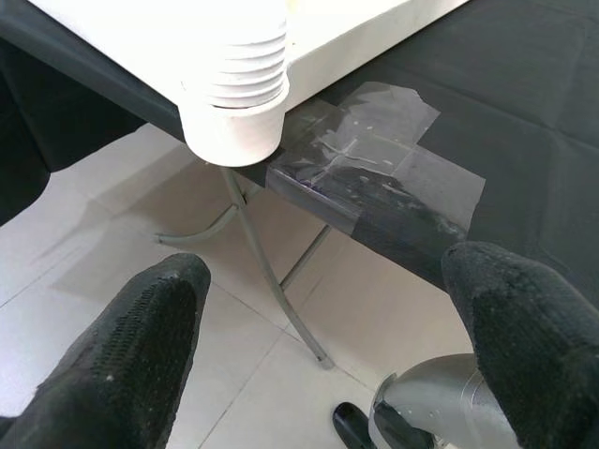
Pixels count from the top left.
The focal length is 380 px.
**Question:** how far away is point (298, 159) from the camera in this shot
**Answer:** around 0.236 m

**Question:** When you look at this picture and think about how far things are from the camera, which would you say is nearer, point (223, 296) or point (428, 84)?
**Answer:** point (428, 84)

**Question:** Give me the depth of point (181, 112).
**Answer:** around 0.212 m

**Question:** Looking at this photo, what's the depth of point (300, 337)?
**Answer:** around 0.857 m

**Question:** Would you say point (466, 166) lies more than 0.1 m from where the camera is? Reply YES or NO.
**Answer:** YES

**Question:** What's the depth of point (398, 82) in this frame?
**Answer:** around 0.298 m

